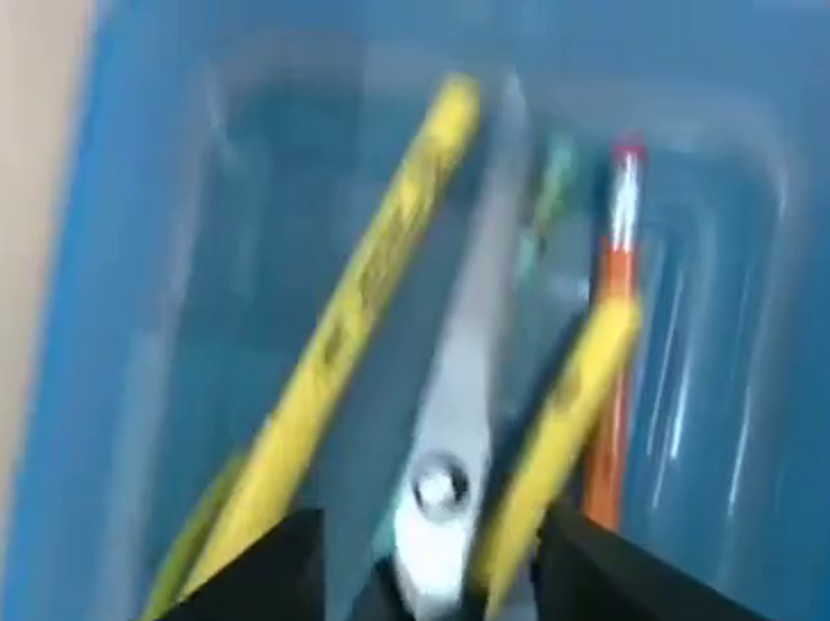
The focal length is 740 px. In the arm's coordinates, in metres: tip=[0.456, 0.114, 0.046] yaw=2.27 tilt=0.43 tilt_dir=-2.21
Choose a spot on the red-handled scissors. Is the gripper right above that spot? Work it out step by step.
Red-handled scissors: at (437, 490)
Where the gripper would land: (431, 532)
Error right in the image ≈ 0.000 m
Error up in the image ≈ 0.006 m
Image right, in the arm's axes = (cos(yaw), sin(yaw)) = (cos(2.27), sin(2.27)) = (-0.644, 0.765)
Image up, in the arm's axes = (-sin(yaw), cos(yaw)) = (-0.765, -0.644)
Move = error right × image right + error up × image up = 0.000 × (-0.644, 0.765) + 0.006 × (-0.765, -0.644) = (-0.005, -0.004) m
Target = tip + move = (0.456, 0.114) + (-0.005, -0.004) = (0.451, 0.110) m
Distance to move = √((-0.005)² + (-0.004)²) = 0.006 m
Lined up (within 0.02 m)? 0.006 < 0.02, so yes
